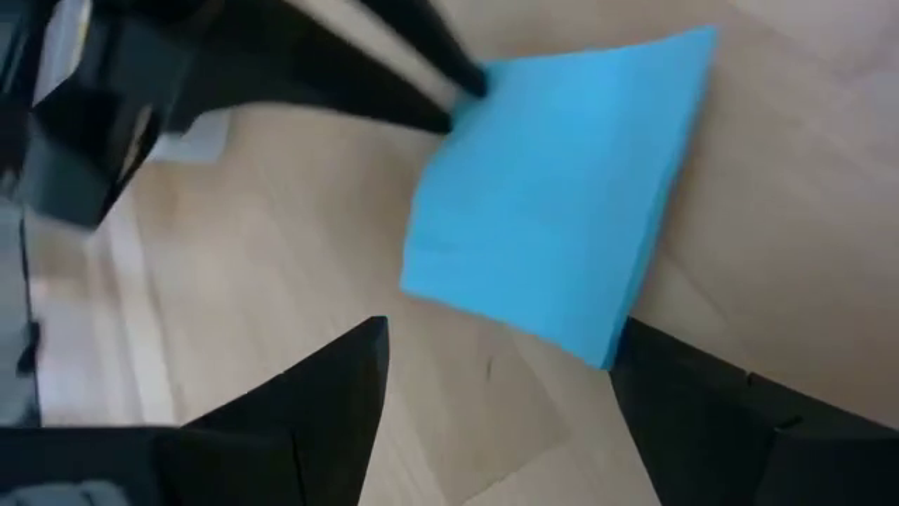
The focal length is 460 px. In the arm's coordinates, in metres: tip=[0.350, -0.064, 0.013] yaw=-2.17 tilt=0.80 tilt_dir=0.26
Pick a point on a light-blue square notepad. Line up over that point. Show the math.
Light-blue square notepad: at (548, 180)
Going straight down, the gripper lands at: (532, 330)
Gap right in the image: about 0.006 m
Gap up in the image: about 0.041 m
Image right, in the arm's axes = (cos(yaw), sin(yaw)) = (cos(-2.17), sin(-2.17)) = (-0.564, -0.826)
Image up, in the arm's axes = (-sin(yaw), cos(yaw)) = (0.826, -0.564)
Move = gap right * image right + gap up * image up = 0.006 * (-0.564, -0.826) + 0.041 * (0.826, -0.564) = (0.030, -0.028) m
Target = tip + move = (0.350, -0.064) + (0.030, -0.028) = (0.380, -0.092) m
Distance to move = sqrt(0.030^2 + (-0.028)^2) = 0.041 m
Lined up before the move (within 0.02 m)? 0.041 >= 0.02, so no
